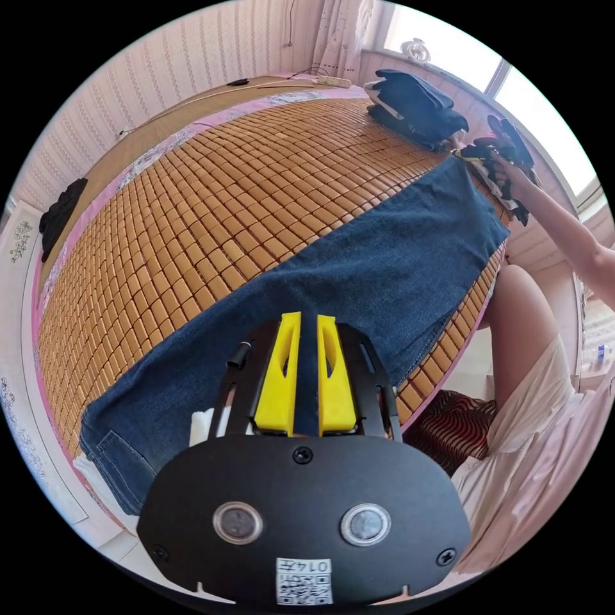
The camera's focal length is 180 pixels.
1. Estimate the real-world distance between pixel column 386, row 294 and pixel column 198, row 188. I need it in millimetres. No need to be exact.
400
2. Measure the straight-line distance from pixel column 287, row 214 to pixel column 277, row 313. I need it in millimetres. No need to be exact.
169
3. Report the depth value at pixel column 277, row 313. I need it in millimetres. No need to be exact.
214
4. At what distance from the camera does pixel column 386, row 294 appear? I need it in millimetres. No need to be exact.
224
